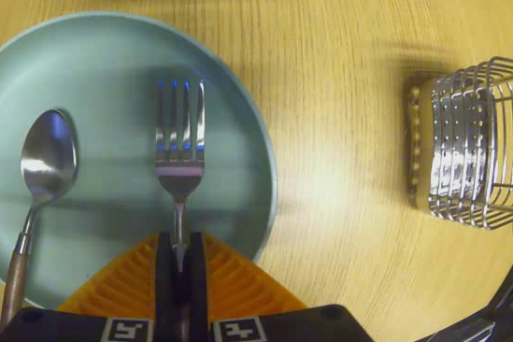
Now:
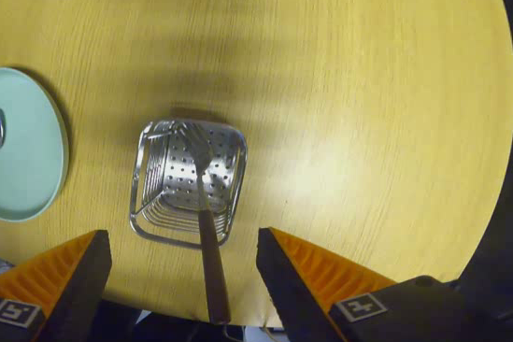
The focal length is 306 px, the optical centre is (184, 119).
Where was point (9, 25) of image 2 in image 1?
out of view
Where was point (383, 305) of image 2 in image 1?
on the gripper
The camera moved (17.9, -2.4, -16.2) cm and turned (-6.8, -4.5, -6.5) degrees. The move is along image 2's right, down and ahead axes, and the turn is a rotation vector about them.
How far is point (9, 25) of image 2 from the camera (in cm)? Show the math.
Same point in image 1: out of view, so can't triangulate
Depth ≈ 35.1 cm
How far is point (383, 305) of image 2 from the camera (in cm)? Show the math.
Same point in image 1: it moves with the camera, so can't triangulate
Depth ≈ 6.1 cm
